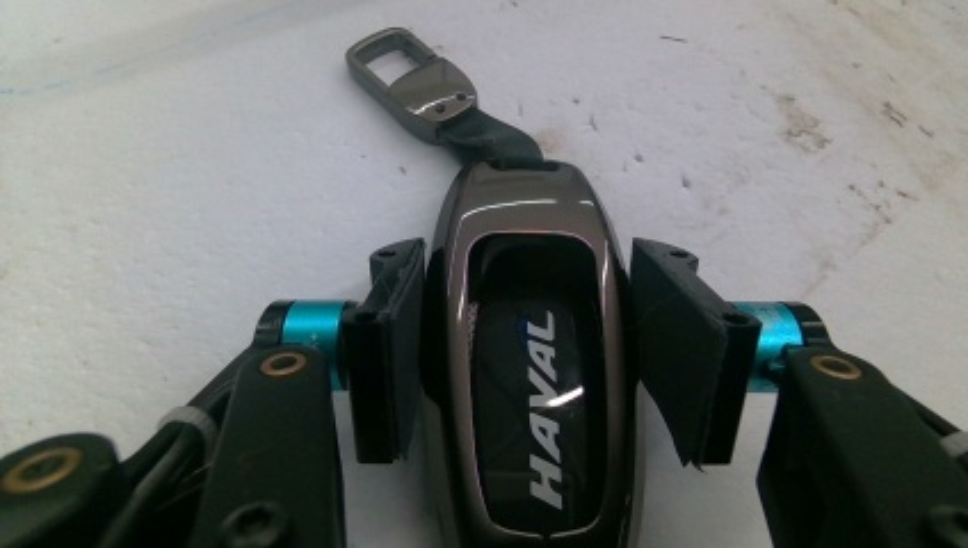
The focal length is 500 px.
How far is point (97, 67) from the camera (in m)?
0.140
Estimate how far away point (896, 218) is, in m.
0.129
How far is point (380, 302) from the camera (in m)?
0.075
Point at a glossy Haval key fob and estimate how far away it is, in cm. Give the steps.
Position in the image: (528, 380)
Edge pixels: (423, 355), (626, 355)
Span in pixels = 626 - 423 = 203 px
Real span: about 3.6 cm
Depth = focal length * real span / span in pixels = 500 * 3.6 / 203 = 8.9 cm
